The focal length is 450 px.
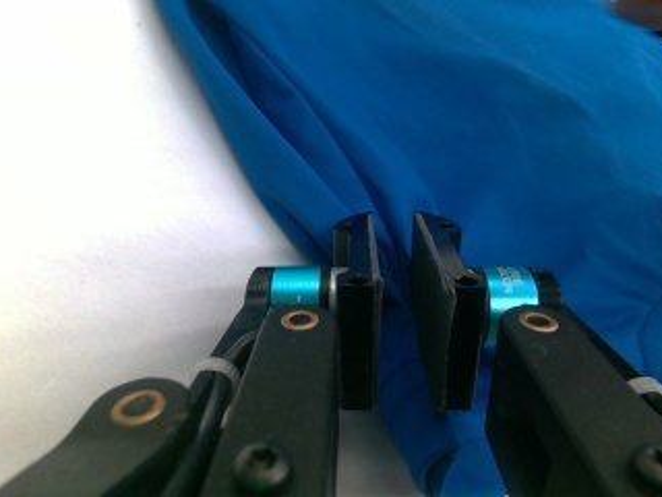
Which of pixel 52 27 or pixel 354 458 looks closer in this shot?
pixel 354 458

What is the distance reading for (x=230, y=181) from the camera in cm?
11.3

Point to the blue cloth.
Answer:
[559, 135]

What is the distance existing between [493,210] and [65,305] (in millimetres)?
124

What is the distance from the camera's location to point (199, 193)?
0.122m

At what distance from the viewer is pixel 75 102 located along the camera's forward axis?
0.120 m

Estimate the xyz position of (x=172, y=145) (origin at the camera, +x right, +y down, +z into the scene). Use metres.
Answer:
(-0.043, -0.028, 0.125)

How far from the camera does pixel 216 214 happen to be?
112 mm

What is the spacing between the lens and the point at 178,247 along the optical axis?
11.4 cm

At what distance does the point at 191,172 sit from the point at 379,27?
0.319ft

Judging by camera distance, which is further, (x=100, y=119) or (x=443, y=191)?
(x=443, y=191)

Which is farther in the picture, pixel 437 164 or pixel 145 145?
pixel 437 164

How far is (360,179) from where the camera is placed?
126mm

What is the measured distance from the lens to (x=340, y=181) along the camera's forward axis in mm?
119

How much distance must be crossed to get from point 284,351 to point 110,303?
58mm

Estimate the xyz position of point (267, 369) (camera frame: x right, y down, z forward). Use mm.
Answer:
(-8, 16, 60)

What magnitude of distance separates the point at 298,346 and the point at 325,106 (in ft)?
0.294

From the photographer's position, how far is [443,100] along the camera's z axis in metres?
0.165
